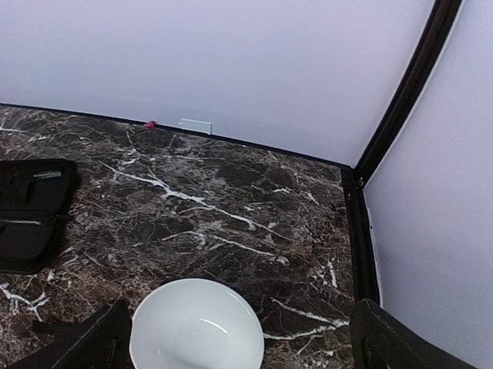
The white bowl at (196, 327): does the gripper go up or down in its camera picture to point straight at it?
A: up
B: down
B: down

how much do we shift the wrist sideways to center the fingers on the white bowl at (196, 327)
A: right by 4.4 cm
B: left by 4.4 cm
B: left by 4.4 cm

